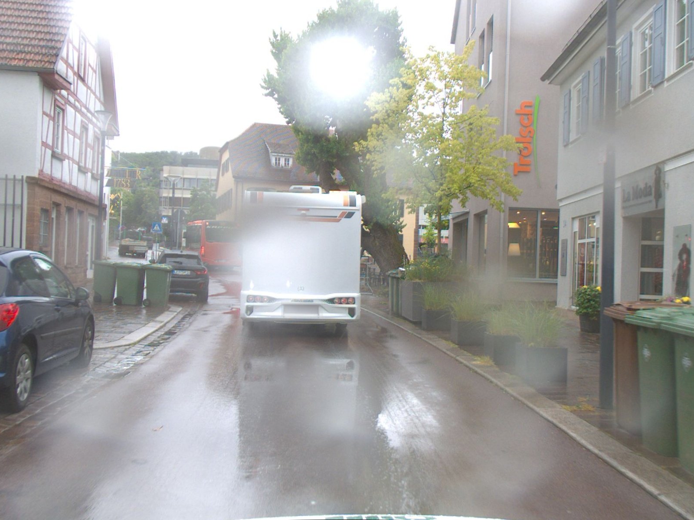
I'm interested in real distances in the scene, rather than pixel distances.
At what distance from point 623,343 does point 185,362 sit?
18.8 feet

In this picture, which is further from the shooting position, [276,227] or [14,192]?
[14,192]

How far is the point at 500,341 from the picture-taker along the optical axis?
9779 mm

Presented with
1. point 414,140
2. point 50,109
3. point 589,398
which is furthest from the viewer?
point 50,109

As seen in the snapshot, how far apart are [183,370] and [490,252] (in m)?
16.8

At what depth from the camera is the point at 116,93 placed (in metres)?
26.4

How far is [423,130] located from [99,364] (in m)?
8.99

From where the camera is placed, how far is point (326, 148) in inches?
930

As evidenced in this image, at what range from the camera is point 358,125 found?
22.5 metres

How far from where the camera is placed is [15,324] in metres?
6.34

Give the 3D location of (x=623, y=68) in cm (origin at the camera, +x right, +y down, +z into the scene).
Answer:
(276, -183, 701)

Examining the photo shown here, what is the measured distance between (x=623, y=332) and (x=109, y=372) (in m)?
6.16

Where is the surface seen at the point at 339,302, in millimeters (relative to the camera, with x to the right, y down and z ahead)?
(-131, 739, 12750)

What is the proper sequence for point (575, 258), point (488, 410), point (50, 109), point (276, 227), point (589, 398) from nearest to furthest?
point (488, 410) → point (589, 398) → point (276, 227) → point (575, 258) → point (50, 109)

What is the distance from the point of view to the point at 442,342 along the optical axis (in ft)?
39.5

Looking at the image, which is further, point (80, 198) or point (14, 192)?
point (80, 198)

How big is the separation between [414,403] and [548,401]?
139cm

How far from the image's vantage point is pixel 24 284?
6.40 m

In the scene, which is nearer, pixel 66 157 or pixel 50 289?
pixel 50 289

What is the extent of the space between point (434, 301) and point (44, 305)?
9.18 m

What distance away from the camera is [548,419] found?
664 centimetres

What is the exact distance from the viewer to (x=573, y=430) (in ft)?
20.3

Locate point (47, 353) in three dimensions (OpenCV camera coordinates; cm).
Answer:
(-302, 90, 705)
